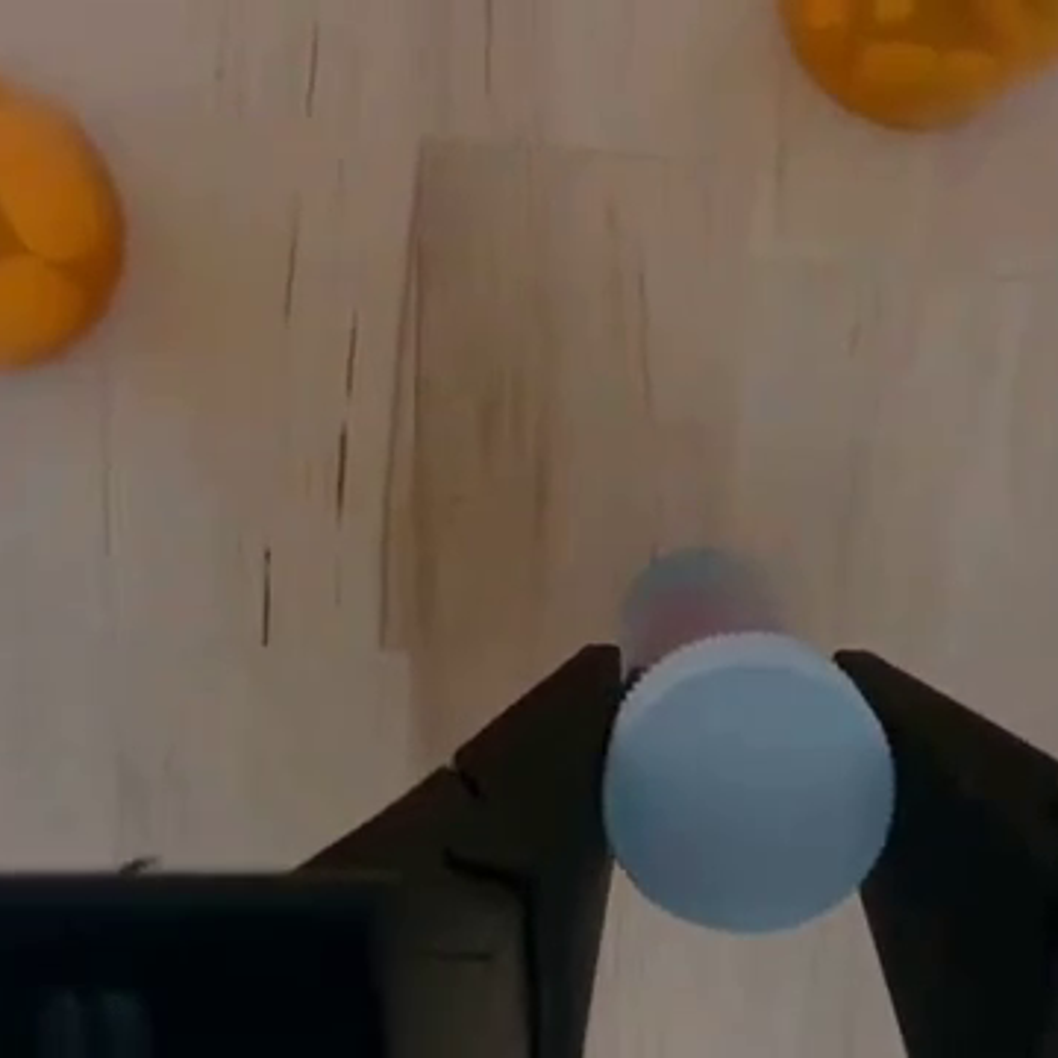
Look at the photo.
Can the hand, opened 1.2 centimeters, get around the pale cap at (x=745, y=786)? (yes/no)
no
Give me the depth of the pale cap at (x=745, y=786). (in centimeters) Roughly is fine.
I'd say 8 centimeters.
